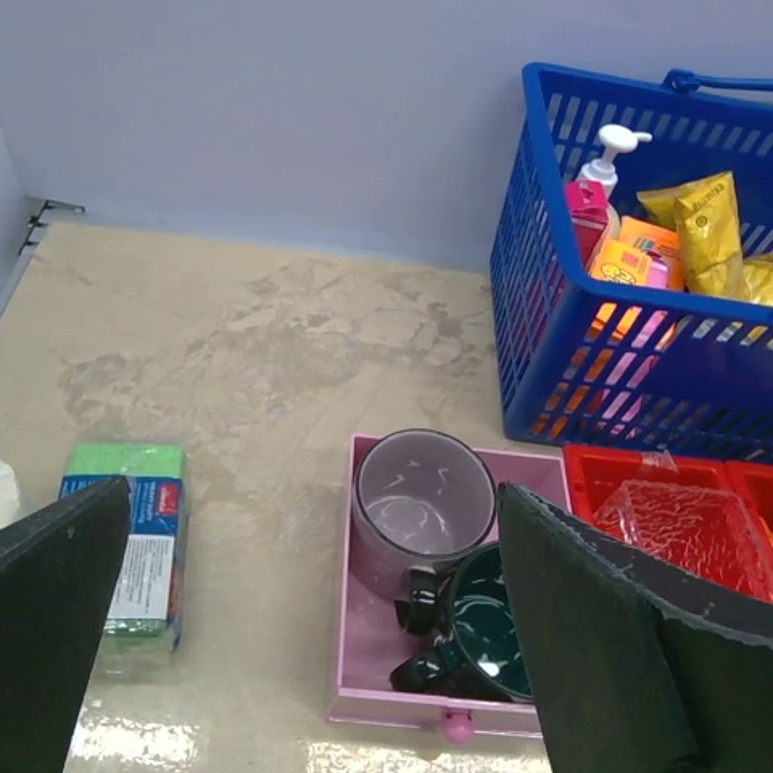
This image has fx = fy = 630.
Input: How far must the end effector move forward until its tips are level with the purple mug near (x=422, y=487)?
Output: 6.4 in along the approach axis.
Input: Camera view: the purple mug near (x=422, y=487) left or right of the gripper?
Output: Right, judging by the image.
Input: From the wrist camera view, how far is the packaged green sponge near (x=147, y=596) from the fingertips?
Output: I'd put it at 9.6 in.
Input: How close are the fingertips to the pink box near (x=372, y=643), distance-wise?
Output: I'd put it at 11.7 in.
